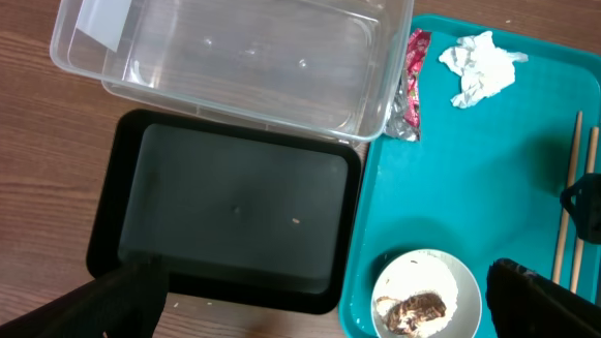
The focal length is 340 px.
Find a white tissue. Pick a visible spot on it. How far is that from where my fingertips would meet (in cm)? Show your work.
Where the fingertips would meet: at (325, 271), depth ≈ 9.5 cm
White tissue: at (478, 60), depth ≈ 40.2 cm
Ahead = object depth - fingertip depth = 40.2 - 9.5 = 30.7 cm
Right of the fingertips ≈ 18.1 cm
Down from the fingertips ≈ -14.5 cm
Distance = √(ahead² + right² + down²) = √(30.7² + 18.1² + (-14.5)²) = 38.5 cm
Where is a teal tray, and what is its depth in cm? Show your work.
Position in the image: (462, 188)
Edges: (367, 159), (558, 224)
Span in pixels = √((558 - 367)² + (224 - 159)²) = 202 px
True span ≈ 25.8 cm
Depth = focal length · true span / span in pixels = 340 · 25.8 / 202 = 43.4 cm
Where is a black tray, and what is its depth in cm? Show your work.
Position in the image: (230, 197)
Edges: (102, 191), (350, 234)
Span in pixels = √((350 - 102)² + (234 - 191)²) = 252 px
True span ≈ 27.6 cm
Depth = focal length · true span / span in pixels = 340 · 27.6 / 252 = 37.2 cm
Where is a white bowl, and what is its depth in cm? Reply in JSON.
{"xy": [418, 259], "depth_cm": 39.3}
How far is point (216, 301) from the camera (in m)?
0.385
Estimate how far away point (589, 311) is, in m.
0.064
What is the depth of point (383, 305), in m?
0.386
